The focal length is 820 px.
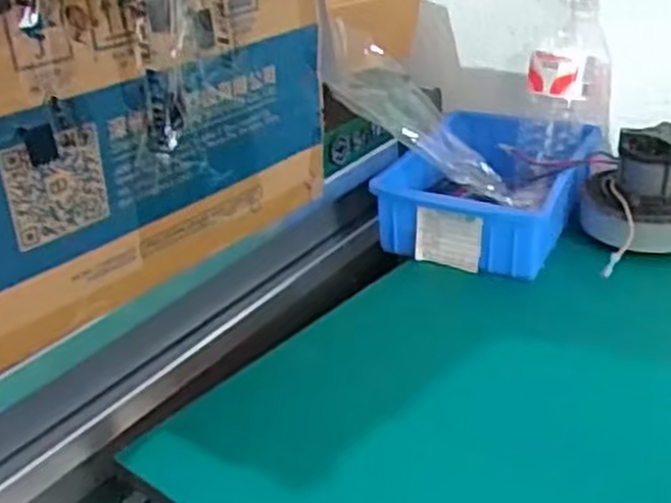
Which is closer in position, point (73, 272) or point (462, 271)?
point (73, 272)

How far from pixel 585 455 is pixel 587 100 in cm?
40.2

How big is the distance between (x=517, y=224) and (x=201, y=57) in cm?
36.6

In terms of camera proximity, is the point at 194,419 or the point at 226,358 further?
the point at 226,358

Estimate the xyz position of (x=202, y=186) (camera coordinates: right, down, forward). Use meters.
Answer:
(-0.084, -0.041, 0.523)

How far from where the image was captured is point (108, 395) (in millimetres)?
627

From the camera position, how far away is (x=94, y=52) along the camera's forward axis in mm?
433

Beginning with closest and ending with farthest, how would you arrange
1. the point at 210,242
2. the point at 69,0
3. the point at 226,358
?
the point at 69,0 < the point at 210,242 < the point at 226,358

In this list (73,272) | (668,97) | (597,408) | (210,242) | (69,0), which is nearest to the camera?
(69,0)

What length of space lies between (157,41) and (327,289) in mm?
402

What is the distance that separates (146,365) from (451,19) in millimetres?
559

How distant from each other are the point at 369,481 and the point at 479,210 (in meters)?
0.291

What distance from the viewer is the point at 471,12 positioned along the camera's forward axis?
94.9 centimetres

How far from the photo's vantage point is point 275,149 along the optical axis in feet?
1.867

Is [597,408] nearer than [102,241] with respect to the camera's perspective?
No

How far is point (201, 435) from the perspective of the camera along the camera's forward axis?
0.583m

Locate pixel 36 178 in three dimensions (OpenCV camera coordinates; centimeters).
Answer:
(-15.2, -3.7, 42.6)

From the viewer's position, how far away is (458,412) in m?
0.620

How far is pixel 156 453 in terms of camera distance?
0.562m

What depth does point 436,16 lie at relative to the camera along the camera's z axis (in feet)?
3.192

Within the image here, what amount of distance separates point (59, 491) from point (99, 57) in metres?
0.338

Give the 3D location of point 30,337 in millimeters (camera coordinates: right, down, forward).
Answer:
(-167, 47, 457)

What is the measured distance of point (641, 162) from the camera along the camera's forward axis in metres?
0.786
